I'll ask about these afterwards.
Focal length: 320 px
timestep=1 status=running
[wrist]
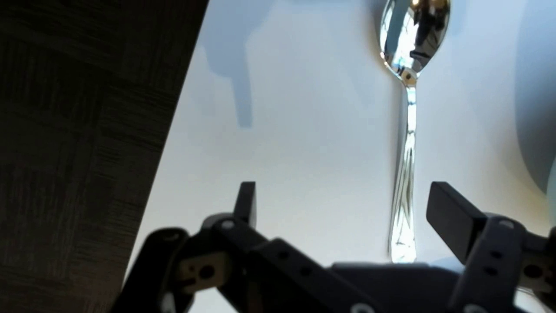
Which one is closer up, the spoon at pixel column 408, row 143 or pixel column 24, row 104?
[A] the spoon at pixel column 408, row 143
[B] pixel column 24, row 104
A
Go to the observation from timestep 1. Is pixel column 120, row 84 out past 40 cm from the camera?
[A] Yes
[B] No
A
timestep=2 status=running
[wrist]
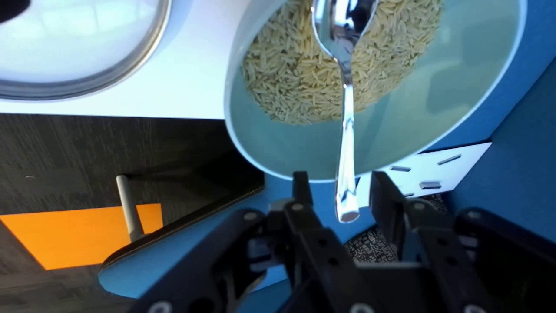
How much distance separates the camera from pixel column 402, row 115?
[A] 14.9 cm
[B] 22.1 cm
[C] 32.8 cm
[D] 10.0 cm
B
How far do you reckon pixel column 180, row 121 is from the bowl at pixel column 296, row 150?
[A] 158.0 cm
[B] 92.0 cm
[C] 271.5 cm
B
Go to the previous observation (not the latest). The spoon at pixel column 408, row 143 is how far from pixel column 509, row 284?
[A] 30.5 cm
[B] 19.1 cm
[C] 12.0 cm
C
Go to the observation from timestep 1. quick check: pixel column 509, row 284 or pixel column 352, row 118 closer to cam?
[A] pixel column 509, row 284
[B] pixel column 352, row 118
A
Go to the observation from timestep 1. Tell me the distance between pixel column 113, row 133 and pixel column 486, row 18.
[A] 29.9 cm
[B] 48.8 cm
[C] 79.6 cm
C
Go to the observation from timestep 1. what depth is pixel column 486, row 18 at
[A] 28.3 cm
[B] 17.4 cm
B
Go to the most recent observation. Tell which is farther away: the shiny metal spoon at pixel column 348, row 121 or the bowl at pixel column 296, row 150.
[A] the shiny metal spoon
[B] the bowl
B
